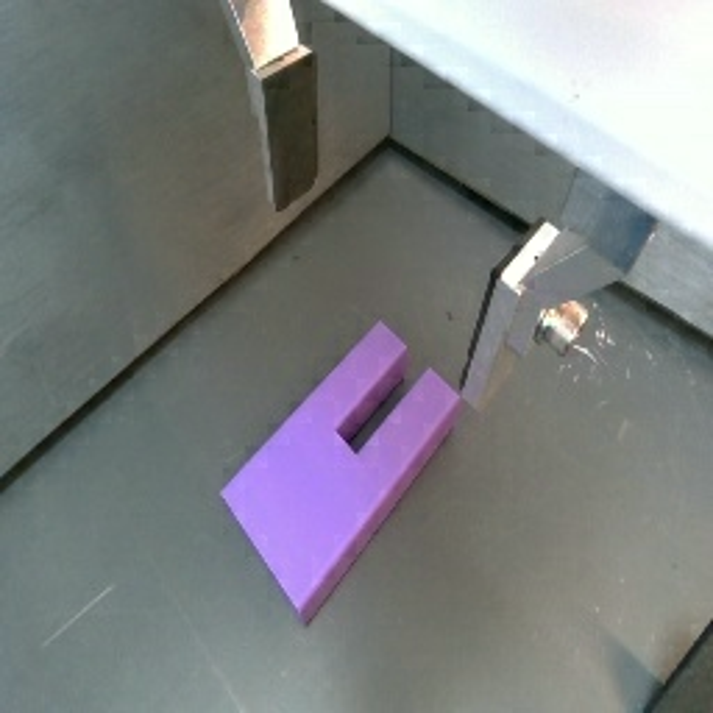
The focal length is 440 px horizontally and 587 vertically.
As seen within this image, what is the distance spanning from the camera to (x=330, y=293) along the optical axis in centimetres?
26.3

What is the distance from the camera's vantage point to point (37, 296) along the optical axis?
211 millimetres

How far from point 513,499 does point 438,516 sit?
0.117 ft

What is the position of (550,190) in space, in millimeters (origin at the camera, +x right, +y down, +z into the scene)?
(124, -78, 266)

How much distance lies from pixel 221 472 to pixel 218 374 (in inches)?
1.77

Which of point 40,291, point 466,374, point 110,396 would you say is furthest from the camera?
point 110,396

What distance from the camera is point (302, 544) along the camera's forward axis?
0.173 metres

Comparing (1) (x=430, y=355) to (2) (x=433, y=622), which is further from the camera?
(1) (x=430, y=355)

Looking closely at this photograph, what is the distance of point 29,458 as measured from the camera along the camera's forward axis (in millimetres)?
217

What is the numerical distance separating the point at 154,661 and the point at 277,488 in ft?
0.230

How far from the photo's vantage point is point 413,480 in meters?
0.203

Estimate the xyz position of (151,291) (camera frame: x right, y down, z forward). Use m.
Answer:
(-0.108, -0.028, 0.238)

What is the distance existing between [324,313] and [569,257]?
0.568 feet

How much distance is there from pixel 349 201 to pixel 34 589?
238mm

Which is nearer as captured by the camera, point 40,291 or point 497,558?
point 497,558

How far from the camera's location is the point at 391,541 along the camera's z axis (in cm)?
19.3

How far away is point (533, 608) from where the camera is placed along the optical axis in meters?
0.178

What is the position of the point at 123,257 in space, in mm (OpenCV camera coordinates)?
(-119, -41, 230)

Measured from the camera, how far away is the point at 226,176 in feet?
0.849

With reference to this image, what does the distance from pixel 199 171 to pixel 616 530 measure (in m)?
0.254

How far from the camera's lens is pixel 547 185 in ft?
0.876

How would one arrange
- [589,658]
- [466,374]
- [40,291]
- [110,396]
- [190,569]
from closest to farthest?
[466,374] < [589,658] < [190,569] < [40,291] < [110,396]
